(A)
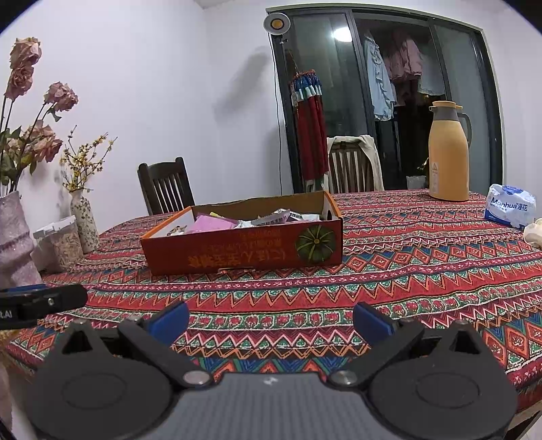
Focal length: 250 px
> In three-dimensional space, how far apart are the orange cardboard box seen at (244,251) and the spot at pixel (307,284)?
10.4cm.
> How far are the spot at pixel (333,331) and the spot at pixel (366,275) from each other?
11.9cm.
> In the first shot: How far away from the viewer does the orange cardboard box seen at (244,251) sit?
36.4cm.
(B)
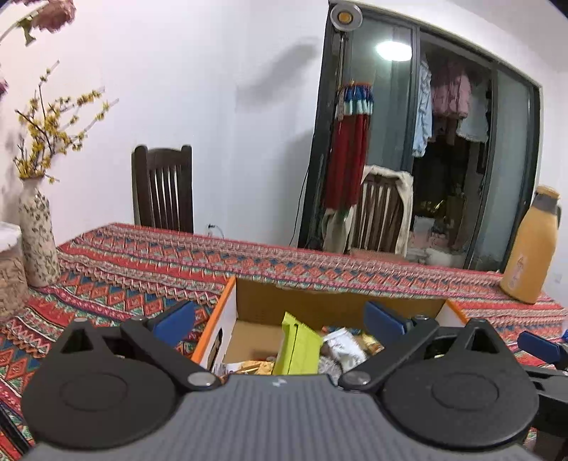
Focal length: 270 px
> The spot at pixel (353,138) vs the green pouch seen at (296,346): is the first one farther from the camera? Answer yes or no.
Yes.
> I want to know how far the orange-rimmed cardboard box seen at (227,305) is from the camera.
30.3cm.
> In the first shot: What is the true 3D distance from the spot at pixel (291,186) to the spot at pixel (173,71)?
131.6cm.
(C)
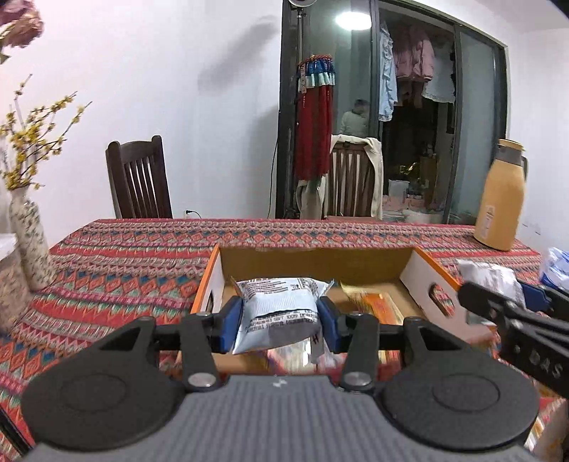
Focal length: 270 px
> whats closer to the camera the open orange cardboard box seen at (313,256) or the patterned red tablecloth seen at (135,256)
The open orange cardboard box.
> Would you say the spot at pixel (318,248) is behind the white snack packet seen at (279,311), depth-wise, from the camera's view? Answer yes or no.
Yes.
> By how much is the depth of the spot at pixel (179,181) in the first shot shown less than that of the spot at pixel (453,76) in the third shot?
76.8cm.
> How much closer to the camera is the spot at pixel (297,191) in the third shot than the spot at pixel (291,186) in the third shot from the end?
40.3cm.
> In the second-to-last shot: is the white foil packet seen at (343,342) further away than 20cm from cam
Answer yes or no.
Yes.
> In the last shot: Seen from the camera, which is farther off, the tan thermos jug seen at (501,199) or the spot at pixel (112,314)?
The tan thermos jug seen at (501,199).
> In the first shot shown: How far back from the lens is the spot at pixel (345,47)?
167.9cm.
